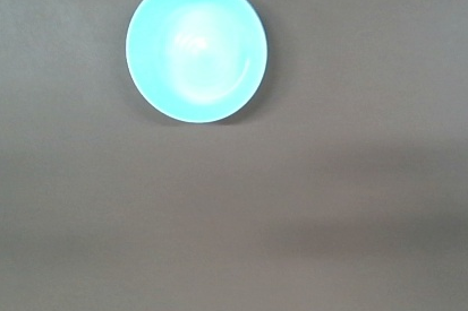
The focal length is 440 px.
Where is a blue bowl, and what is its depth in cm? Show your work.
Location: (195, 35)
Opposite edges: (147, 99), (246, 0)
Span in pixels = sqrt((246 - 147)^2 + (99 - 0)^2) = 140 px
Actual span ≈ 12.6 cm
Distance = focal length * actual span / span in pixels = 440 * 12.6 / 140 = 39.6 cm
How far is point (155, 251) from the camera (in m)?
0.459
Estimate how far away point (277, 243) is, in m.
0.459
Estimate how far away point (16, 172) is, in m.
0.438
